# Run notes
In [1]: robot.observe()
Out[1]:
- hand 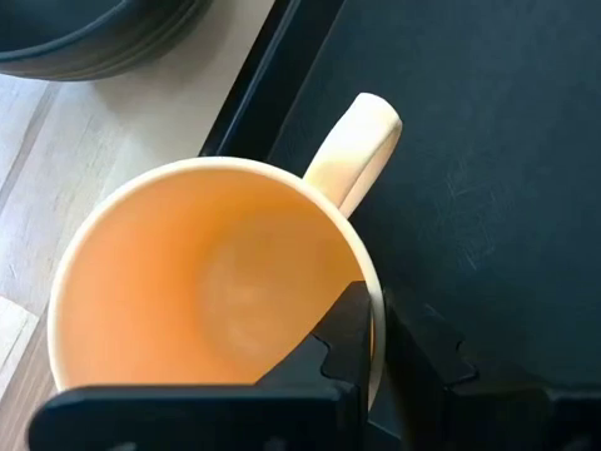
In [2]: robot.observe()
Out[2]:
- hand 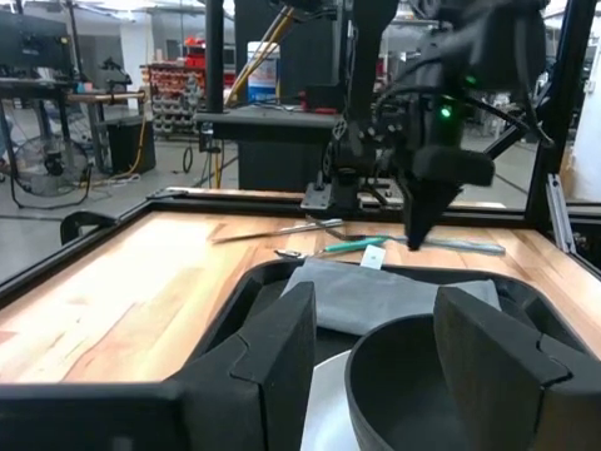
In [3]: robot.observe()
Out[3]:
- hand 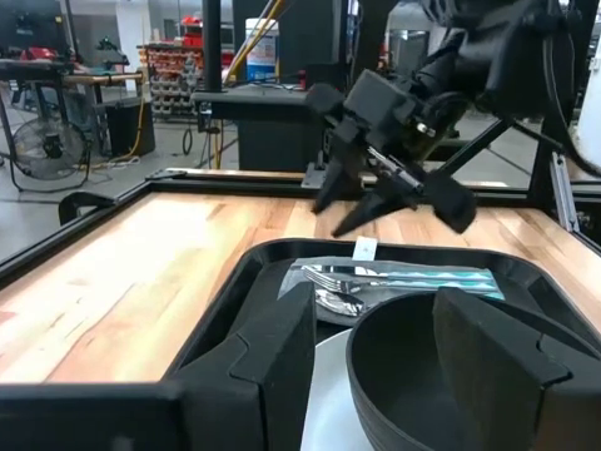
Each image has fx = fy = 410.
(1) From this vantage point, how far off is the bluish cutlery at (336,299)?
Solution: 16.5 inches
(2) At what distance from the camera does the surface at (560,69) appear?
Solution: 10.1 inches
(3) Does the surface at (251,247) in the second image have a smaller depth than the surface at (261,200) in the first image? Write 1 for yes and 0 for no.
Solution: 0
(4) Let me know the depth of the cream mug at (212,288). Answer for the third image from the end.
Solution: 5.9 inches
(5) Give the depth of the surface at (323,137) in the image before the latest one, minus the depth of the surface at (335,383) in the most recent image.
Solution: 31.7 inches
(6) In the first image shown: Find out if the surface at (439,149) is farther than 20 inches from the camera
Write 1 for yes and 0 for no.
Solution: 0
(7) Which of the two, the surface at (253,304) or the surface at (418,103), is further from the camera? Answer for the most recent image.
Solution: The surface at (253,304)
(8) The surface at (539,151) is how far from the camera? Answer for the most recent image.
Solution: 27.6 inches
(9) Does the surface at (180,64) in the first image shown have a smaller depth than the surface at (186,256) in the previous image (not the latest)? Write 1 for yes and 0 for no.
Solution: 1
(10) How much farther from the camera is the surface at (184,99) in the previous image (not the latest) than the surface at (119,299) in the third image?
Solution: 171.4 inches
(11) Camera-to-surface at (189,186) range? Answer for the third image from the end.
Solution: 4.5 inches
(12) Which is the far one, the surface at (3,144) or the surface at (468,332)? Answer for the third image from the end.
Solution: The surface at (3,144)
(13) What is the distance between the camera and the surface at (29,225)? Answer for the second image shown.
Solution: 115.4 inches
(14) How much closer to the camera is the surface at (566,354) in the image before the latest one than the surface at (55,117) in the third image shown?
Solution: 145.6 inches
